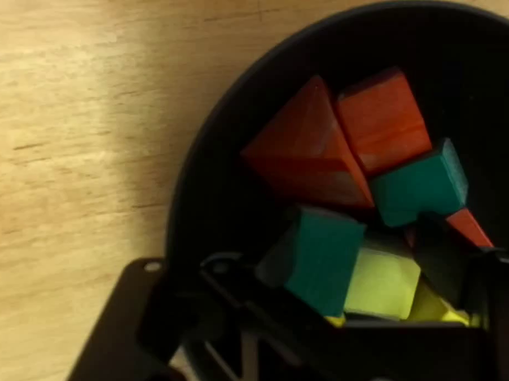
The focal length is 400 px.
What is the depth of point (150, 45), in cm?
17.5
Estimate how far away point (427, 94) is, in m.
0.178
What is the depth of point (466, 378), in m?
0.081
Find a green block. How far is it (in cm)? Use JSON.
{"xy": [329, 264], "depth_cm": 15.1}
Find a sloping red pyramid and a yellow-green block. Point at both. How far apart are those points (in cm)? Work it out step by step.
Sloping red pyramid: at (311, 158), depth ≈ 14.9 cm
Yellow-green block: at (382, 283), depth ≈ 16.6 cm
Difference in the image plane ≈ 5.8 cm
Depth difference = 16.6 - 14.9 = 1.7 cm
Distance = √(difference in the image plane² + depth difference²) = √(5.8² + 1.7²) = 6.0 cm
